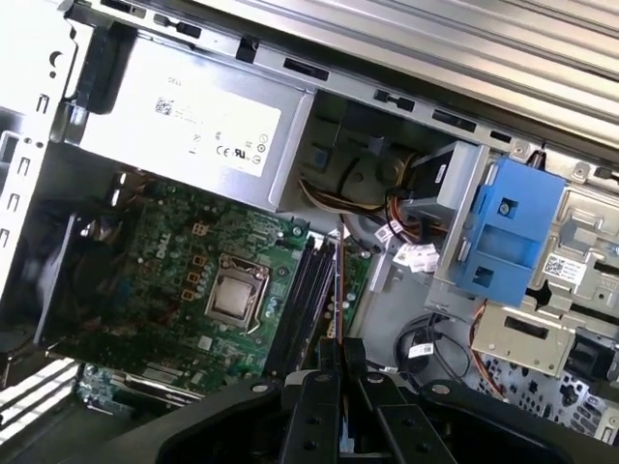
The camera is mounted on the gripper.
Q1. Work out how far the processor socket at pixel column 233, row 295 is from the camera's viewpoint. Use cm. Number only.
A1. 38.0

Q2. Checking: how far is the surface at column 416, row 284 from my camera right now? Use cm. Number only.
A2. 40.0

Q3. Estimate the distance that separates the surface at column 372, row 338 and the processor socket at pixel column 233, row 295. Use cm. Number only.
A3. 15.3

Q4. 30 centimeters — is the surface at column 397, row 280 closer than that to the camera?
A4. no

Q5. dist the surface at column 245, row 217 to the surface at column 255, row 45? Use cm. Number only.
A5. 18.5

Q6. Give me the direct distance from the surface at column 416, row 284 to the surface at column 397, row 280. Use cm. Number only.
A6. 2.1

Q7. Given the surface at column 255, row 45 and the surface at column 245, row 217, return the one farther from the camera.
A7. surface at column 245, row 217

